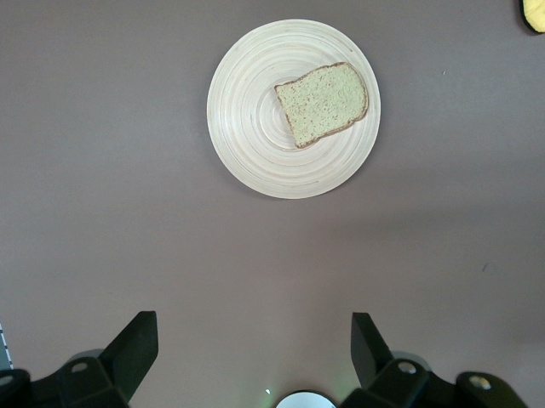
Query: What distance is the bread at (324, 102) from the camera at?
A. 99cm
B. 57cm
Result: B. 57cm
Query: How far from the camera would you say the plate at (255, 119) is?
A. 60cm
B. 37cm
C. 99cm
Result: A. 60cm
Query: Estimate the camera's range to the spot at pixel (365, 301).
A. 32cm
B. 278cm
C. 66cm
D. 136cm
Result: C. 66cm
Query: How far is the spot at pixel (196, 236) to the spot at pixel (420, 196)?
A. 14cm
B. 8cm
C. 25cm
D. 44cm
Result: D. 44cm
